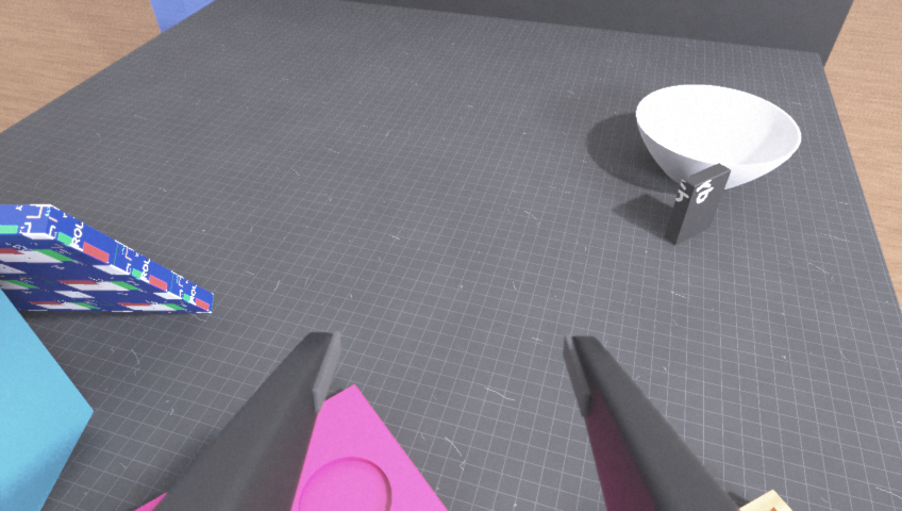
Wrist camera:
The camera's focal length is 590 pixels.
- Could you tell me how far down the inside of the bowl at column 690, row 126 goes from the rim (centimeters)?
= 4
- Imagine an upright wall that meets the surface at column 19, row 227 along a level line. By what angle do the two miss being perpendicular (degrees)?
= 31
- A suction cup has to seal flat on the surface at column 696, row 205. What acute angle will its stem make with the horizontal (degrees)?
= 0
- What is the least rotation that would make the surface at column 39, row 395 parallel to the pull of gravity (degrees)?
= 0
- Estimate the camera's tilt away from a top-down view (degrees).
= 47
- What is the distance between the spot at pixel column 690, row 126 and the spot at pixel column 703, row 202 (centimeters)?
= 14
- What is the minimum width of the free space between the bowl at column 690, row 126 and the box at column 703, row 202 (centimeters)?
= 1
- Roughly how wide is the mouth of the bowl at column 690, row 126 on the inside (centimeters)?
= 12
